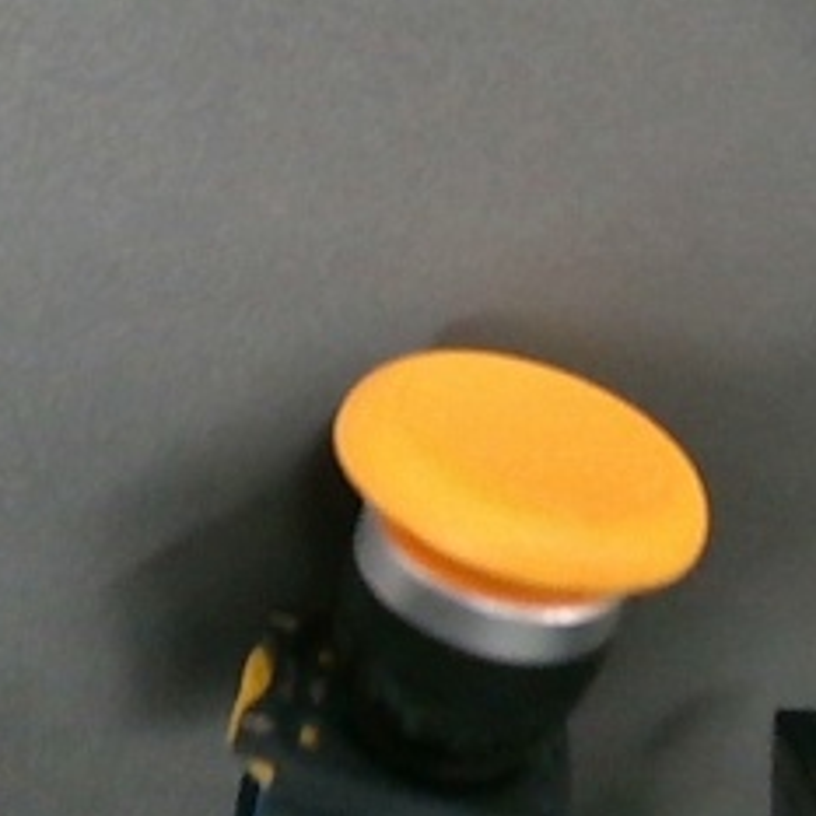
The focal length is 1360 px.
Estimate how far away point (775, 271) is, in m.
0.152
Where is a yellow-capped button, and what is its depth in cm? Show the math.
Location: (513, 471)
Edges: (346, 466), (699, 481)
Apparent span = √((699 - 346)² + (481 - 466)²) = 353 px
Actual span ≈ 3.7 cm
Depth = focal length · actual span / apparent span = 1360 · 3.7 / 353 = 14.3 cm
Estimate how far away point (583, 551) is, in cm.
13.2
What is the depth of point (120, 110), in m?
0.146
